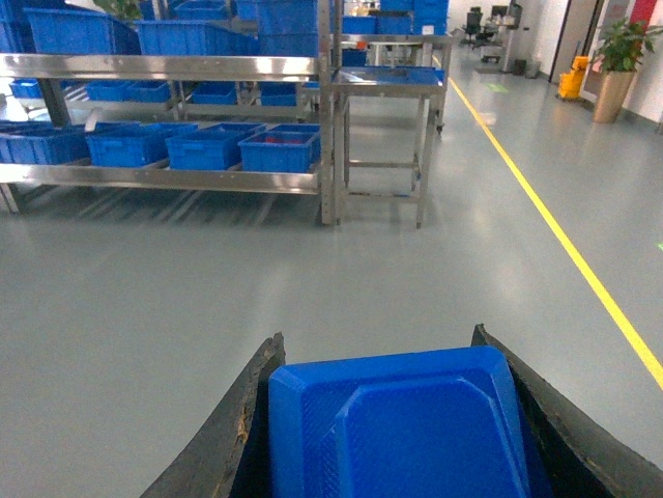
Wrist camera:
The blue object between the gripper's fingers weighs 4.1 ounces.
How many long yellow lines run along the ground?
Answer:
There is one long yellow line.
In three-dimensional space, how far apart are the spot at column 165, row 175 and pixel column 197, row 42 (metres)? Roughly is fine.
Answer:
0.7 m
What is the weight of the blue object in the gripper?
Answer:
4.1 ounces
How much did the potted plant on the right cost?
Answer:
I can't tell the plant's price from the photo.
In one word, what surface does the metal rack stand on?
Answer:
Floor
